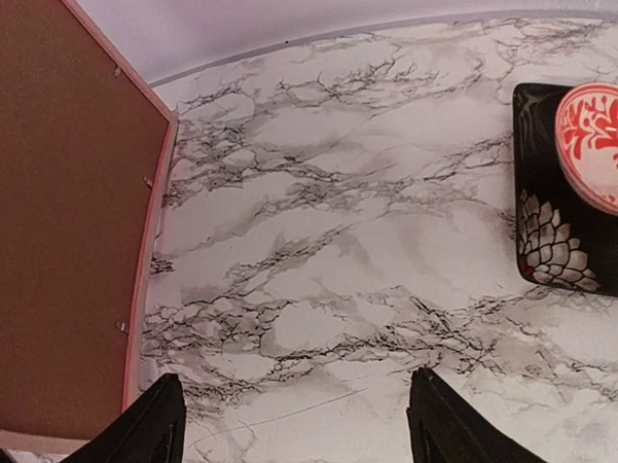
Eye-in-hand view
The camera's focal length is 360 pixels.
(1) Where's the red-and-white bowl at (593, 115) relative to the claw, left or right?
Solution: Right.
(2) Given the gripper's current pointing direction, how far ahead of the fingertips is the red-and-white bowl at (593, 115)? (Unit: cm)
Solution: Approx. 16.7 cm.
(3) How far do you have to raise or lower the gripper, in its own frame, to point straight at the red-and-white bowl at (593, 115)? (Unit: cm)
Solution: Up: 6.7 cm.
